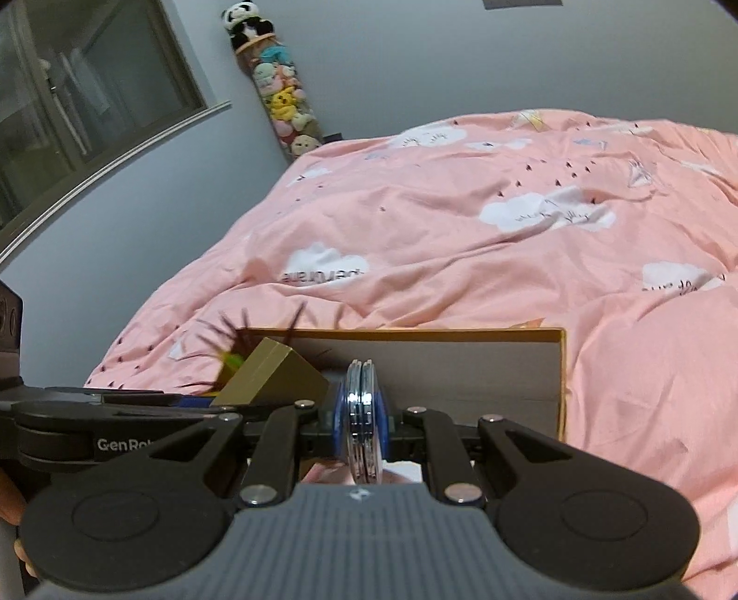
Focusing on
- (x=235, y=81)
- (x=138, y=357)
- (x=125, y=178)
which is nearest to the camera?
(x=138, y=357)

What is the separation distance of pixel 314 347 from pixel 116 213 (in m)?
1.42

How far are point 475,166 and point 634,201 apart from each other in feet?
1.03

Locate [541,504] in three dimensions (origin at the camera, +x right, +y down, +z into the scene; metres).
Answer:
(0.031, 0.036, 0.049)

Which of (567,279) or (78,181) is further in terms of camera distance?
(78,181)

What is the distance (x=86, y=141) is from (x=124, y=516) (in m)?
1.79

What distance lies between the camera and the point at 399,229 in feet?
1.72

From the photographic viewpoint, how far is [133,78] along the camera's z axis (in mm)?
1223

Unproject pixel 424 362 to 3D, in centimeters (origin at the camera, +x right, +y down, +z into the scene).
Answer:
(4.3, 4.8, 26.4)

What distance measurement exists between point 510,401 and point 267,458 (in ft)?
0.85

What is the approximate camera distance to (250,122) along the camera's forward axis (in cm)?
184.1

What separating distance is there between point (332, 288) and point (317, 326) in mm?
86

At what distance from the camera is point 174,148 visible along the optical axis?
1416 millimetres

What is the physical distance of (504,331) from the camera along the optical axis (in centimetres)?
20.3

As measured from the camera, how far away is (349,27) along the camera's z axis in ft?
5.06

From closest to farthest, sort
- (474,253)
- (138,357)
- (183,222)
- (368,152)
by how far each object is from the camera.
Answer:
(474,253), (138,357), (368,152), (183,222)

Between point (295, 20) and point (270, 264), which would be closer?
point (270, 264)

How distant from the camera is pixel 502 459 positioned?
66mm

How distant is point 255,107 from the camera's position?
1859 mm

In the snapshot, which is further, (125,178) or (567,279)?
(125,178)

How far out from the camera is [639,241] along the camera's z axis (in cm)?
39.7

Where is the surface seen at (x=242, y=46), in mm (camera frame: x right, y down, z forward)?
(-747, -1534, 1587)

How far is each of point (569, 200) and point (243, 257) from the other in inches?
22.80
